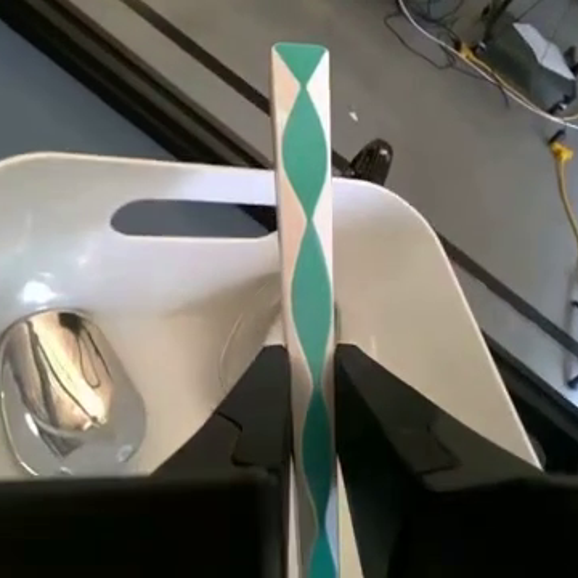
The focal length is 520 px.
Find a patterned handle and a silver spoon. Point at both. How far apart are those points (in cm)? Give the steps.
Patterned handle: at (299, 77), depth ≈ 9.5 cm
Silver spoon: at (71, 402), depth ≈ 17.6 cm
Difference in the image plane ≈ 10.4 cm
Depth difference = 17.6 - 9.5 = 8.1 cm
Straight-line distance = √(difference in the image plane² + depth difference²) = √(10.4² + 8.1²) = 13.2 cm
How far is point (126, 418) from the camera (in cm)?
18.2
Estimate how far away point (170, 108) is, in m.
0.260
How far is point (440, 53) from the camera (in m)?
2.492
